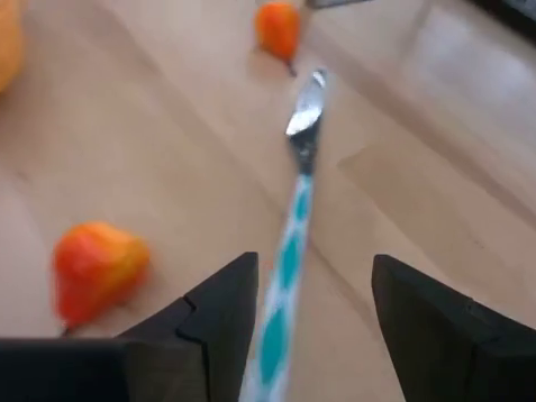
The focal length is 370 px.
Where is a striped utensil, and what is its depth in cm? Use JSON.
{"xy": [266, 369], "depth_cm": 13.4}
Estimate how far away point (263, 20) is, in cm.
23.7
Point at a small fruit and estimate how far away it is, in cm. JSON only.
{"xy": [100, 254], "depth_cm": 11.7}
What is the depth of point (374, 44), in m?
0.301
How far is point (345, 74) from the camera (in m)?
0.263
